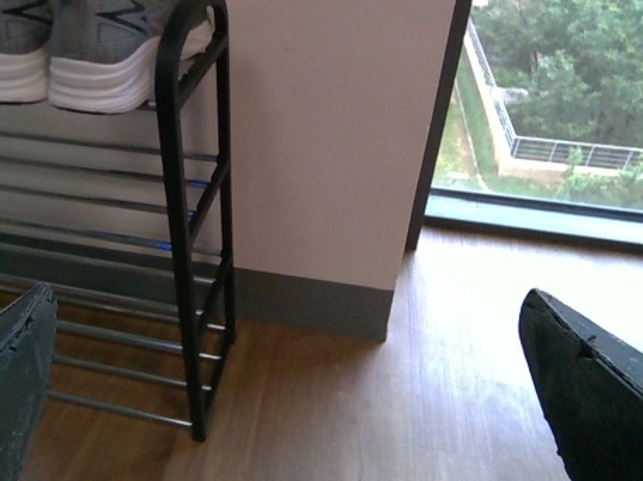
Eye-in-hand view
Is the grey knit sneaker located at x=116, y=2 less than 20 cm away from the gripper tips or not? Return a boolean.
False
